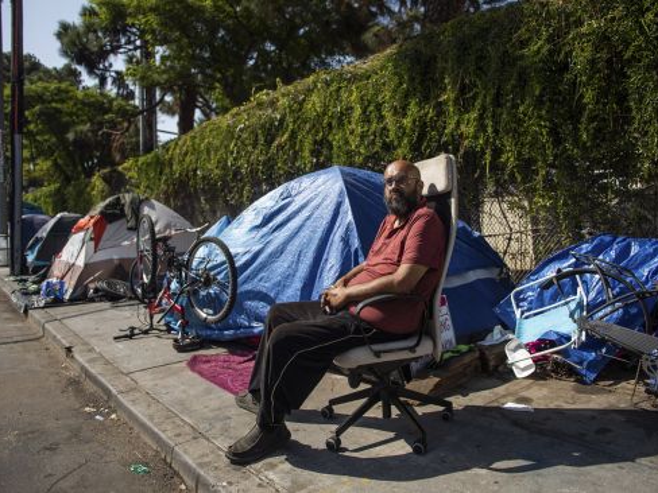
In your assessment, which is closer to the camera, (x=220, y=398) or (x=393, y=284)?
(x=393, y=284)

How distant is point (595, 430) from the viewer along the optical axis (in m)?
3.39

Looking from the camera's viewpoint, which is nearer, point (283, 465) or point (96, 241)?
point (283, 465)

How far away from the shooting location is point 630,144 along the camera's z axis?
15.6 feet

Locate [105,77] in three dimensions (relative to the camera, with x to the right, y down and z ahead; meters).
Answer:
(-11.69, -8.88, 29.45)

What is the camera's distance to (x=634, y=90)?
182 inches

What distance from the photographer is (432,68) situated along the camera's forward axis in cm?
645

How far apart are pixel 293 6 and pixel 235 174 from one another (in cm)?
993

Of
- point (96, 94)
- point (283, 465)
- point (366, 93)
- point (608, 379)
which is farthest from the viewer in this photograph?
point (96, 94)

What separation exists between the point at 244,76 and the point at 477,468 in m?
18.5

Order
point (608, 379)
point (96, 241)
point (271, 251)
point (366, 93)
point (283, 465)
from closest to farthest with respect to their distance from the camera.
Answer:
point (283, 465) < point (608, 379) < point (271, 251) < point (366, 93) < point (96, 241)

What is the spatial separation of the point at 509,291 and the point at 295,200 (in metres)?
2.40

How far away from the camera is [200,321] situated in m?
5.87

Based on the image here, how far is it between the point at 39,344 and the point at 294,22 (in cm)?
1484

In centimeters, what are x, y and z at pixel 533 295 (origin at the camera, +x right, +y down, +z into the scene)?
(181, 44, 482)

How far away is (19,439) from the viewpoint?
3921 mm

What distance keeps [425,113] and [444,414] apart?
3911 mm

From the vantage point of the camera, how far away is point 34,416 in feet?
14.4

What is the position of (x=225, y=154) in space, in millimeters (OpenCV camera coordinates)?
(-1978, -1776, 10700)

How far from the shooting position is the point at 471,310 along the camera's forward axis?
17.3ft

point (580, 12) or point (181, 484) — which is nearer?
point (181, 484)

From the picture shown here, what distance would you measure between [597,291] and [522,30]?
276 centimetres

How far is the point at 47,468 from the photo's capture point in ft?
11.4
